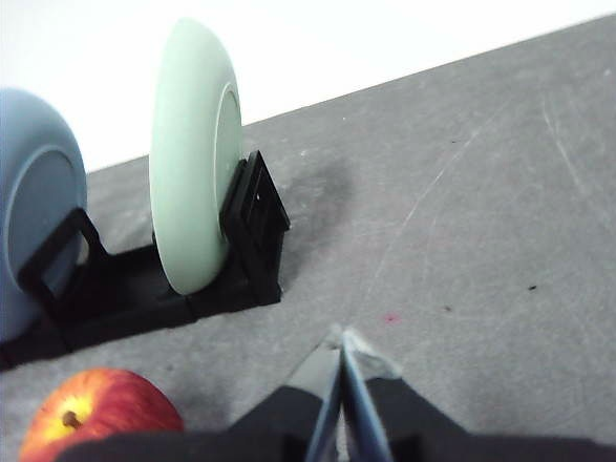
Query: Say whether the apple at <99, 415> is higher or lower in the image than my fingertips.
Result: Lower
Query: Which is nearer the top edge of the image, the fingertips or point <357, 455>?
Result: The fingertips
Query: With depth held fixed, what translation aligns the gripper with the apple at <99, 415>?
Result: Left: 11.3 cm and down: 7.9 cm
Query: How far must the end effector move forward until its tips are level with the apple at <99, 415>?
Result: 6.3 cm
